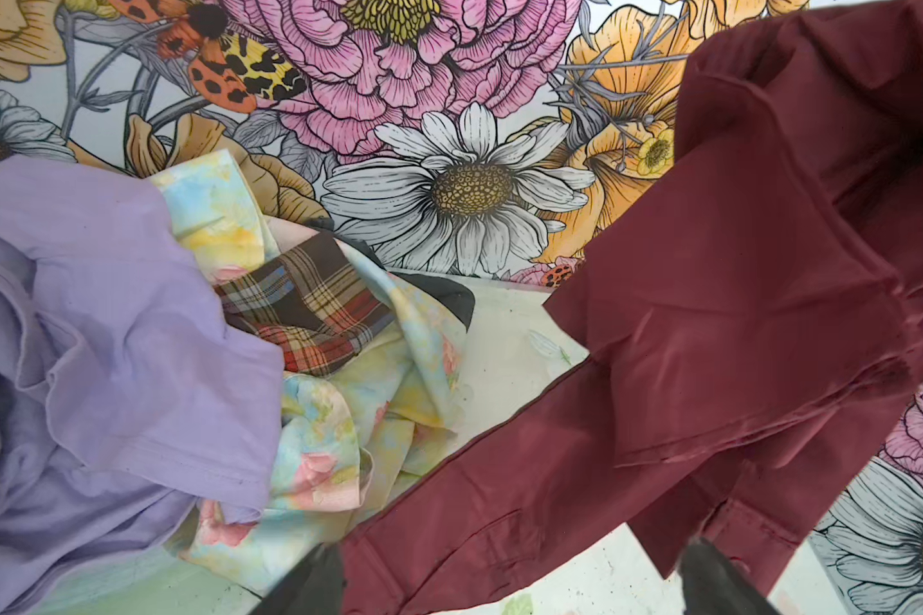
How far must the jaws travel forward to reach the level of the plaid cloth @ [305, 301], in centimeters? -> 29.0 cm.
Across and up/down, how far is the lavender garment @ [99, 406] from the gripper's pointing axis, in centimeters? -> Left: 23.1 cm, down: 6.2 cm.
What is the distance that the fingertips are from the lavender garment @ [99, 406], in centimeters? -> 27.7 cm.
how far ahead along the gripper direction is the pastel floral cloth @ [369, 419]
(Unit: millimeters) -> 232 mm.
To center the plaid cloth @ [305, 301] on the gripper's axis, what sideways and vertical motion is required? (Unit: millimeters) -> Left: 180 mm, down: 69 mm.
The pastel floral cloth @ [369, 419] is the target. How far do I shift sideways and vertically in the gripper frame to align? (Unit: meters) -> Left: 0.119 m, down: 0.145 m.
